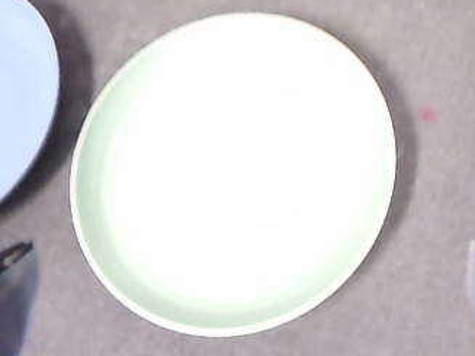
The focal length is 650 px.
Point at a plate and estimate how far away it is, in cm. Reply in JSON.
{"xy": [234, 160], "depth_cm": 41.6}
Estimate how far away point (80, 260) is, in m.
0.415
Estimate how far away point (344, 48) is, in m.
0.408
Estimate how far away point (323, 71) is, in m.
0.421
